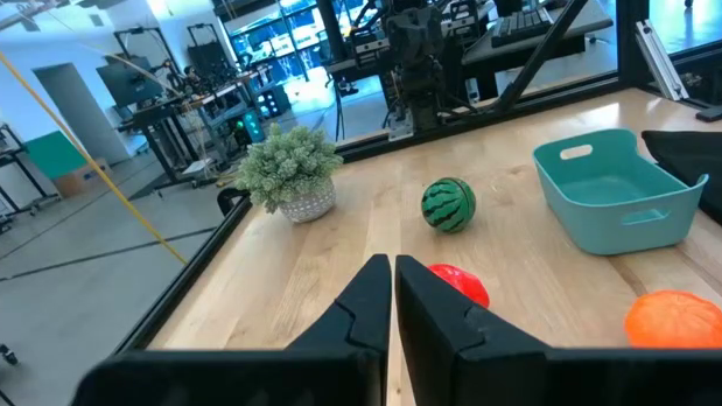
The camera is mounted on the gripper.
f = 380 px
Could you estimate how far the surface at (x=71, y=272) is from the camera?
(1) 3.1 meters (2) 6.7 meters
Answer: 1
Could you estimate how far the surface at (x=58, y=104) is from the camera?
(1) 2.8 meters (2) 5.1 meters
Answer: 2
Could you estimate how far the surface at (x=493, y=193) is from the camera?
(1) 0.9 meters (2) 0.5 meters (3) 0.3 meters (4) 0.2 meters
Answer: 2
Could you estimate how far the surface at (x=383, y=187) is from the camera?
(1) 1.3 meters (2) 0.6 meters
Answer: 2
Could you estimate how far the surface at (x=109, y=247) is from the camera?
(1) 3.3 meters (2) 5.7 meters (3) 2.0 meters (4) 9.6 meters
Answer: 1
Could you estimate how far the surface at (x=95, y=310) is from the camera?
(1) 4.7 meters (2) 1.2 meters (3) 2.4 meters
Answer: 3
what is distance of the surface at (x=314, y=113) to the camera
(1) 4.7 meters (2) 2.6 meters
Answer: 1
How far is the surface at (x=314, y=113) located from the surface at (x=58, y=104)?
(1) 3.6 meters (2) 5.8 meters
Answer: 1
